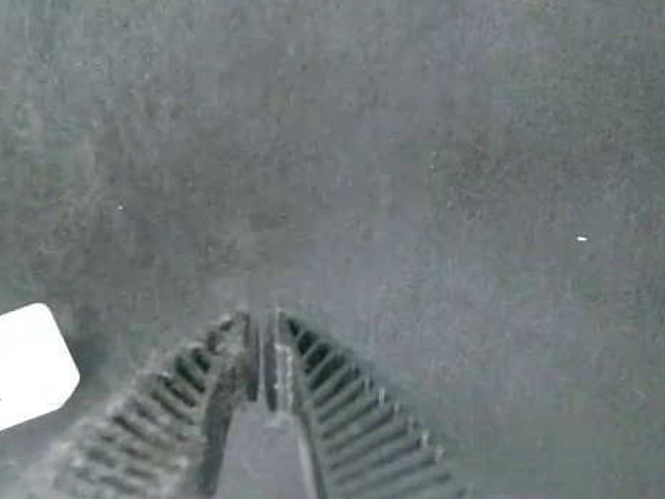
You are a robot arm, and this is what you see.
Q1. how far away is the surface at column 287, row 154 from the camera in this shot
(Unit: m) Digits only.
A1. 0.192

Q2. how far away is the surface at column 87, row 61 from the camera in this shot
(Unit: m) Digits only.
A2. 0.183

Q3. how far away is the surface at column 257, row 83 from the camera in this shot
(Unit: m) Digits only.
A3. 0.188

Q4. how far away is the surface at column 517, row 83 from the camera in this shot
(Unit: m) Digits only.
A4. 0.195

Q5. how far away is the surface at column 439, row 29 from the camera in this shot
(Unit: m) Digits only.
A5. 0.191

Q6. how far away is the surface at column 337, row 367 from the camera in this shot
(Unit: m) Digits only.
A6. 0.114

